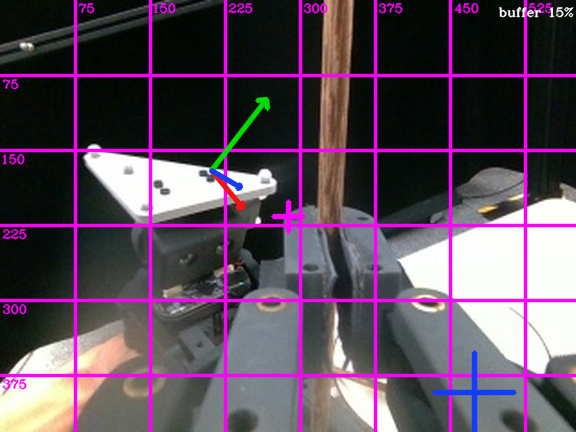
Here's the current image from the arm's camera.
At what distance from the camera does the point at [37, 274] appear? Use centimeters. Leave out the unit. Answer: 116.2
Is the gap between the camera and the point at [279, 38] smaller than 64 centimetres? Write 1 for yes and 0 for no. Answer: 0
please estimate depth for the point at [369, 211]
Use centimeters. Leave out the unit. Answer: 153.7
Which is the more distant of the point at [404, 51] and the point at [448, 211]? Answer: point at [448, 211]
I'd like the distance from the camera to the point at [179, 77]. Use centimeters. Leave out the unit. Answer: 107.4
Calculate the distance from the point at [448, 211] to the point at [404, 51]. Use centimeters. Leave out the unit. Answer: 74.2
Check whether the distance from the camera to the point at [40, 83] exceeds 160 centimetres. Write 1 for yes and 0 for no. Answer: 0
